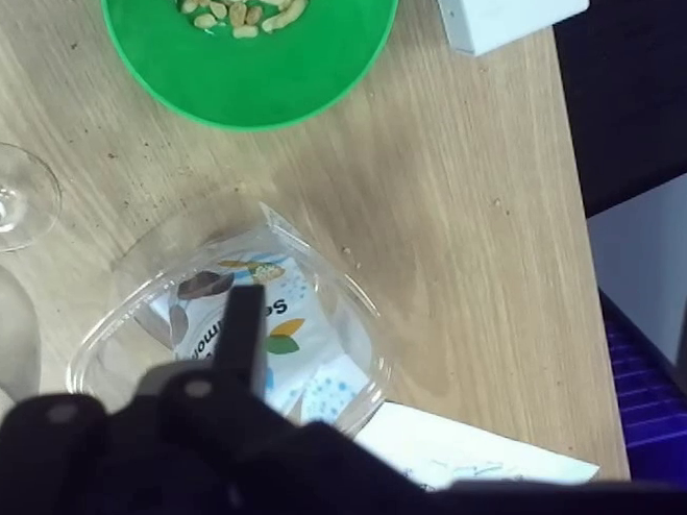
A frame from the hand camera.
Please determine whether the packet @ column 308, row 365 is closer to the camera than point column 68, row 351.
Yes

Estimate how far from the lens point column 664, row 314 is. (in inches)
Looking through the camera, point column 664, row 314 is about 57.6 inches away.

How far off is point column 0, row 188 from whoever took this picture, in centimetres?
Looking through the camera, point column 0, row 188 is about 48.6 centimetres away.

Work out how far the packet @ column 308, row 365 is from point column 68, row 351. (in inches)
In the real scene, the packet @ column 308, row 365 and point column 68, row 351 are separated by 9.4 inches, point to point.

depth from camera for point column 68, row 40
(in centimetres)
Seen from the camera, point column 68, row 40 lies at a depth of 44.9 centimetres.

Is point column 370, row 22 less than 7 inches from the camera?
No

